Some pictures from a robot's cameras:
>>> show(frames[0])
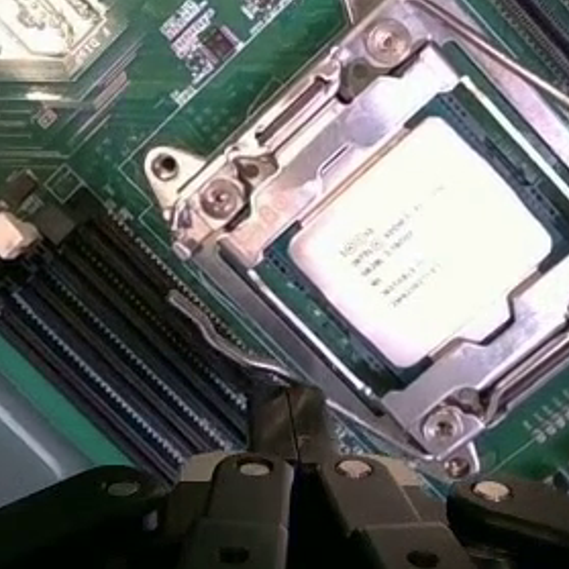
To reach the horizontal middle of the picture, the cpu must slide left.
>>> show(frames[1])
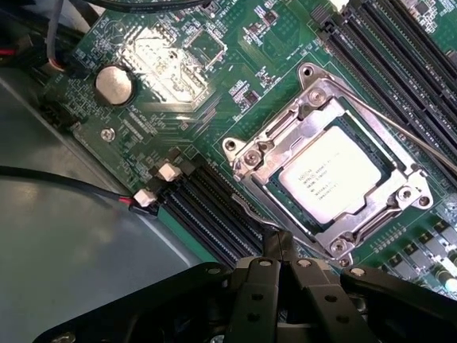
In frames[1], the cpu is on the right.
